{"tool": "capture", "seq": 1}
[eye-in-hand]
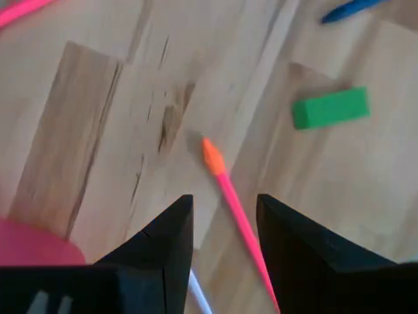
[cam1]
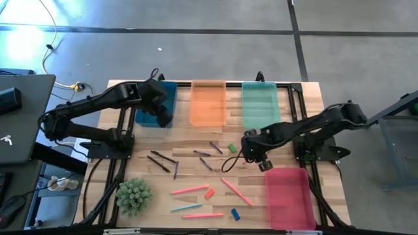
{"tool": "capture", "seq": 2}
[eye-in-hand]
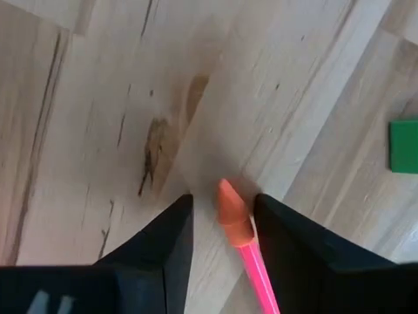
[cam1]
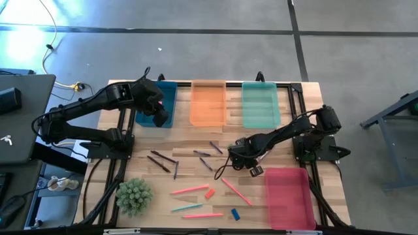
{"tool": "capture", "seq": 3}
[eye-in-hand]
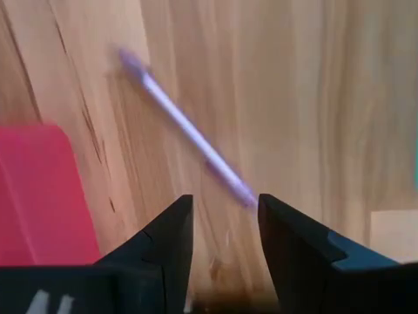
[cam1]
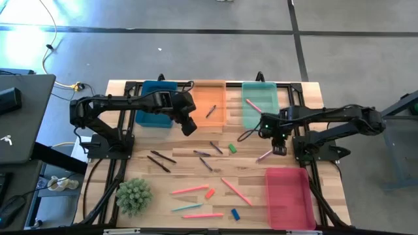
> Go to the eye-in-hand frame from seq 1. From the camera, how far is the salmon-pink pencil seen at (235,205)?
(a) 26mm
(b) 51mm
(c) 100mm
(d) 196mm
d
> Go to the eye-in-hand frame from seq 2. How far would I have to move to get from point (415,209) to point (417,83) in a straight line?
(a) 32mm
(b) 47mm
b
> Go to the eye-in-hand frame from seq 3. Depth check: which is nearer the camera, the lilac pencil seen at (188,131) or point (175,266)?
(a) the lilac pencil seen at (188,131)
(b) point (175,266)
b
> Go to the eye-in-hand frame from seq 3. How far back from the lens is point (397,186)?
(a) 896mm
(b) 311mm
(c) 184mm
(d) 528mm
c
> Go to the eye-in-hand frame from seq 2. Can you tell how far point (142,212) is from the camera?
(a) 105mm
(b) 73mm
a
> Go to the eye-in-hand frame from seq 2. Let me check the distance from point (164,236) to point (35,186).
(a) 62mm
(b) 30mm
a
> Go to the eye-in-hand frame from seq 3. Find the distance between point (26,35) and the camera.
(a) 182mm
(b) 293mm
a
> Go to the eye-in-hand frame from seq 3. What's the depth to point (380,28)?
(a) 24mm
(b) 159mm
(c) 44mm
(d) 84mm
b
